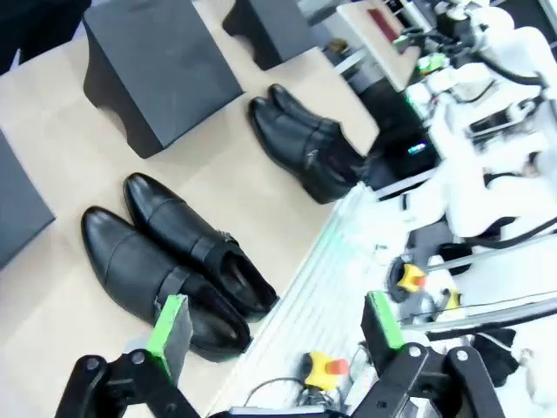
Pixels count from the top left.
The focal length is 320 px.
Which one is closer up, point (230, 176) or point (46, 286)? Tell me briefly.
Answer: Should be point (46, 286).
Which of these is closer to the viewer: point (123, 239) or point (234, 28)? Tell me briefly.
Answer: Point (123, 239), it seems.
How far apart, point to point, are point (46, 286) and point (234, 28)? Tell me briefly.
Answer: roughly 25.6 inches
